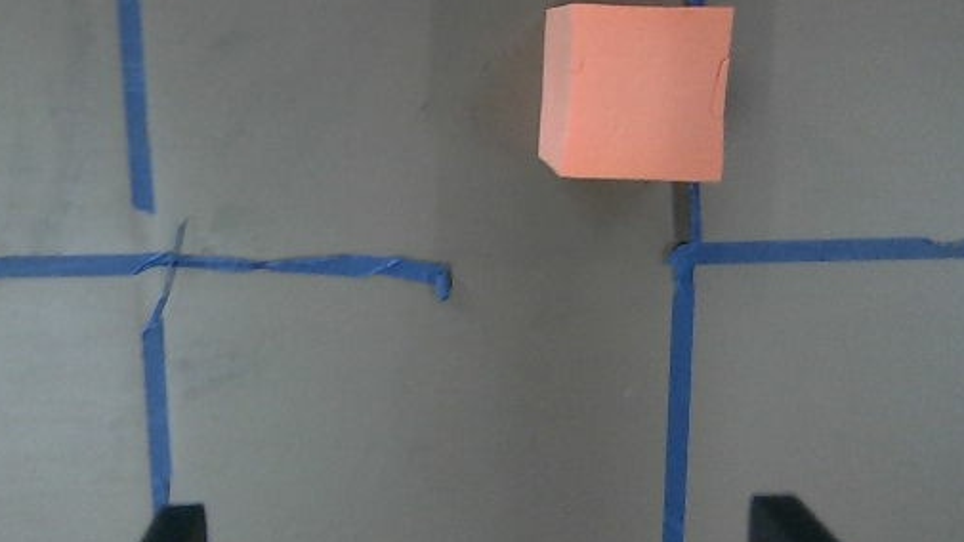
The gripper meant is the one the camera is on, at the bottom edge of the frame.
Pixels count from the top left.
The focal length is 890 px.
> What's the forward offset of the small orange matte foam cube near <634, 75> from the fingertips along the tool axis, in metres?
Along where the gripper points, the separation between its tips and the small orange matte foam cube near <634, 75> is 0.170 metres.
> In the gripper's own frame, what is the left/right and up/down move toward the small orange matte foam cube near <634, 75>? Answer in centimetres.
To center the small orange matte foam cube near <634, 75> on the tool axis, the gripper moves 6.9 centimetres right and 8.6 centimetres up.
